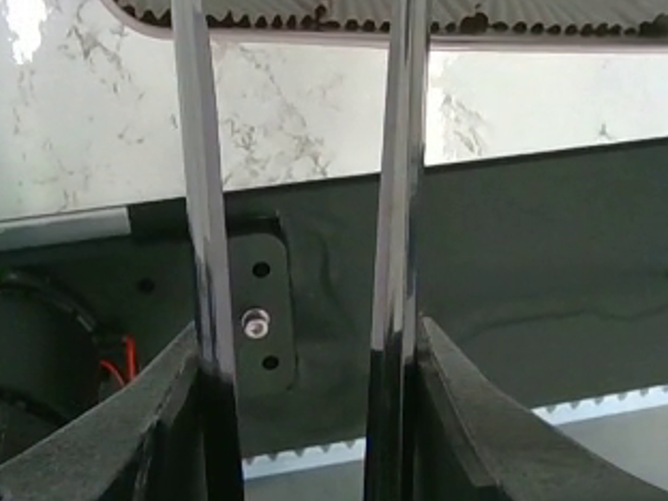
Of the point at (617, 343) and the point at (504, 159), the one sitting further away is the point at (617, 343).
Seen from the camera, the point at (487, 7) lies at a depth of 9.8 in.
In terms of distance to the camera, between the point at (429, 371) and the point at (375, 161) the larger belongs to the point at (375, 161).
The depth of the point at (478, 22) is 9.6 in.
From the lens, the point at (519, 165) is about 12.1 in away.
